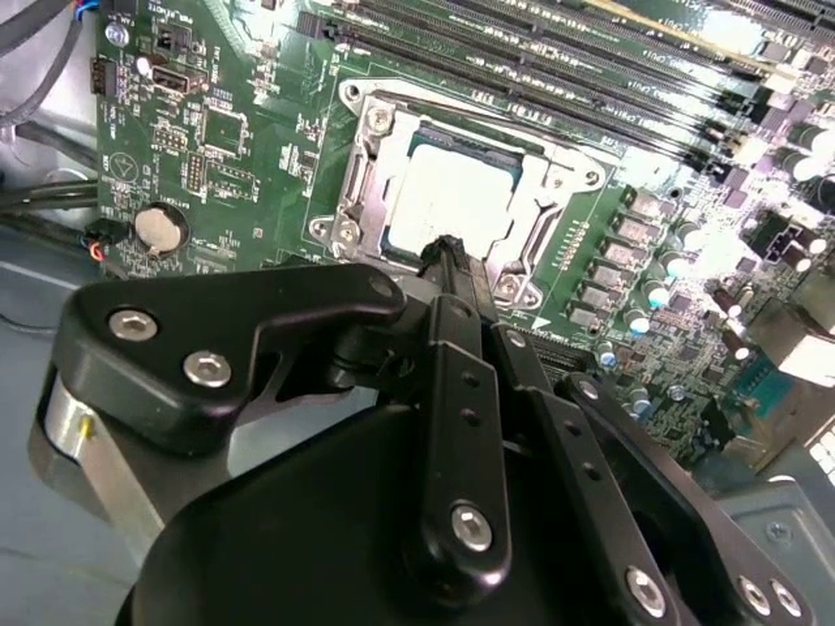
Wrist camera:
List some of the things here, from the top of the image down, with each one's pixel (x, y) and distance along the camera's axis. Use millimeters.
black memory slot: [544, 69]; 177 mm
black memory slot: [568, 114]; 184 mm
green circuit board: [231, 116]; 199 mm
black cable: [30, 131]; 225 mm
silver cylindrical capacitor: [800, 167]; 179 mm
black cable: [73, 201]; 234 mm
silver cylindrical capacitor: [690, 235]; 195 mm
silver cylindrical capacitor: [656, 292]; 208 mm
silver cylindrical capacitor: [724, 300]; 208 mm
silver cylindrical capacitor: [636, 318]; 216 mm
silver cylindrical capacitor: [739, 350]; 213 mm
silver cylindrical capacitor: [604, 354]; 226 mm
silver cylindrical capacitor: [639, 399]; 236 mm

